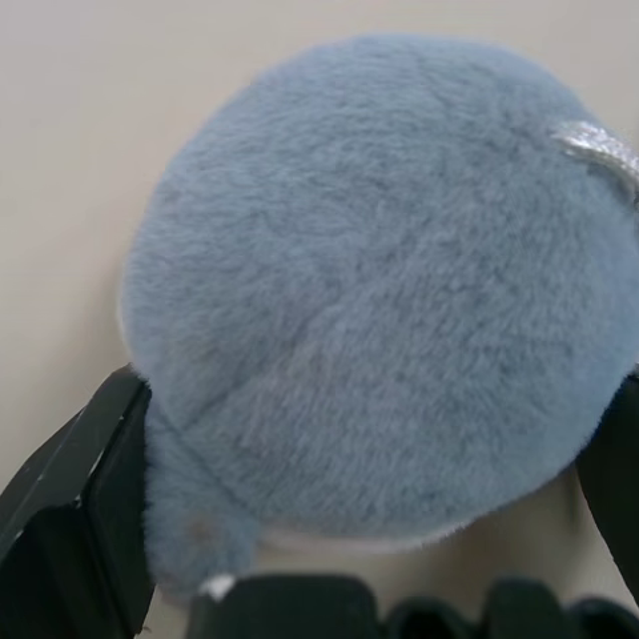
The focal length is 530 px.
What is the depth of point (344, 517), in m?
0.07
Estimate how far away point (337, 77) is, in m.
0.07
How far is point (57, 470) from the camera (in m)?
0.06
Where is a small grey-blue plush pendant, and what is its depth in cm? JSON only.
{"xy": [376, 294], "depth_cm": 6.5}
